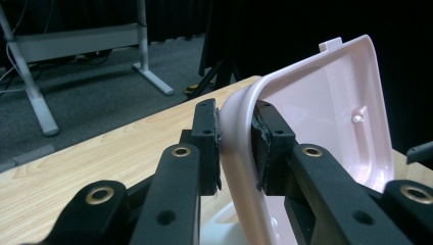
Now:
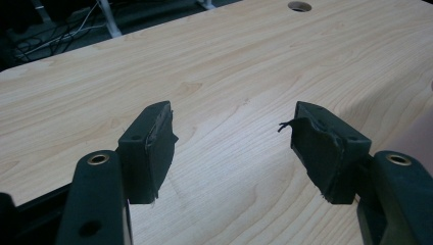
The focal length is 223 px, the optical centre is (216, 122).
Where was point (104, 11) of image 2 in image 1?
[23, 77]
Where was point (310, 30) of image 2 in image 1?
hidden
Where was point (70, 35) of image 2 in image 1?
out of view
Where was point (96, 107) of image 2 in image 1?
out of view
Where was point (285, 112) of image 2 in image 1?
out of view
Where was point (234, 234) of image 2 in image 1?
out of view
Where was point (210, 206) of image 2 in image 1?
out of view
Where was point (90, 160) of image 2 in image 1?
on the gripper
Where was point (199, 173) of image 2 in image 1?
out of view
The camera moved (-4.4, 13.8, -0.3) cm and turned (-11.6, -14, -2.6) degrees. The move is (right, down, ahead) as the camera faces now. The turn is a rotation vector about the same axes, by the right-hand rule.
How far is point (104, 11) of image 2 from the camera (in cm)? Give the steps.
In image 1: (23, 77)
Lens distortion: small
Without the rotation = (23, 77) rotated by (11.6, 14, 2.6) degrees = (98, 32)
Shift in y = 32 - 11 = 21 px
Pixels from centre = 32 - 122 = -90 px
Depth = (focal length * move down - pixels from centre * move ahead) / shift = (223 * 13.8 - (-90) * (-0.3)) / 21 = (3077.4 - 27) / 21 = 3050.4 / 21 = 145.3 cm
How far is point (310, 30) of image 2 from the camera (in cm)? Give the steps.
In image 1: hidden, so can't triangulate
Depth by eye: about 40.6 cm
